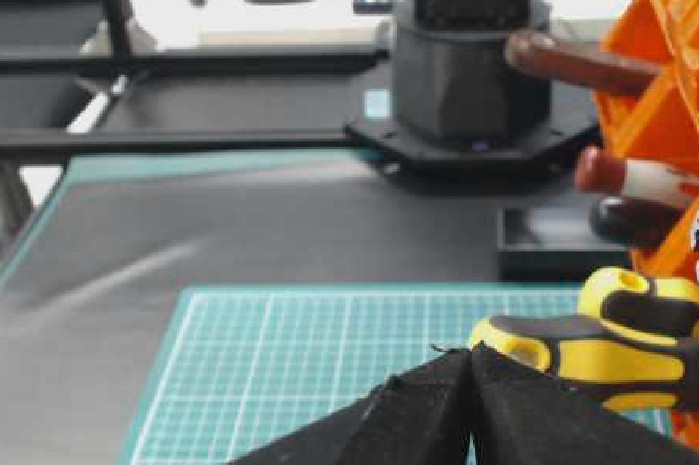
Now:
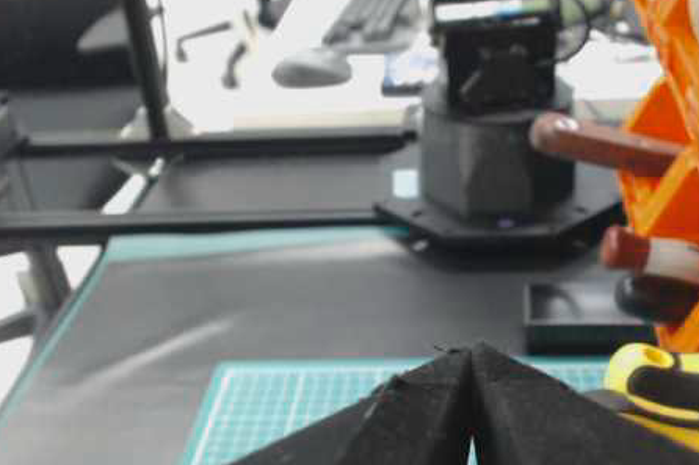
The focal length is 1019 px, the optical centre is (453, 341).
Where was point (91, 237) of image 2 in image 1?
[53, 157]
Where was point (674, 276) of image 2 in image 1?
[650, 199]
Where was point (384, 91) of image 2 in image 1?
[356, 8]
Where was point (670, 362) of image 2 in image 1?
[645, 287]
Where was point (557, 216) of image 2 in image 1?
[531, 139]
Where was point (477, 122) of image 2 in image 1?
[451, 41]
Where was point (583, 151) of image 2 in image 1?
[560, 70]
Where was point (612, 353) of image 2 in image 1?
[585, 277]
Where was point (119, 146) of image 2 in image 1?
[81, 62]
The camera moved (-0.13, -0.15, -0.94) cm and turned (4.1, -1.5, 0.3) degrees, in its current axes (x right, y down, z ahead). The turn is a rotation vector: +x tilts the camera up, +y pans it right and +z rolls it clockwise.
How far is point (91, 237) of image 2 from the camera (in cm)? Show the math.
In image 1: (53, 157)
Lens distortion: small
With the camera's turn undone = (53, 157) rotated by (-4.1, 1.5, -0.3) degrees = (87, 235)
Shift in x = 87 - 91 = -4 px, too small to triangulate
Depth by eye ≈ 76.7 cm
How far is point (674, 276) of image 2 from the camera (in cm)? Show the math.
In image 1: (650, 199)
Lens distortion: small
With the camera's turn undone = (650, 199) rotated by (-4.1, 1.5, -0.3) degrees = (676, 271)
Shift in y = 271 - 276 = -5 px, too small to triangulate
Depth by eye ≈ 38.6 cm
